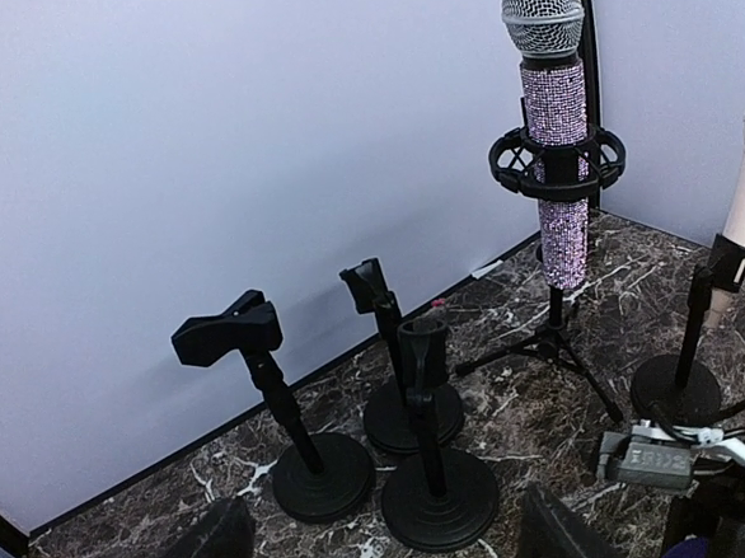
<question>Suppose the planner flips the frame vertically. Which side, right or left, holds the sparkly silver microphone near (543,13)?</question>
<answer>right</answer>
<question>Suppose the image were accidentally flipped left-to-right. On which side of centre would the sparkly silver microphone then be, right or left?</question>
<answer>left</answer>
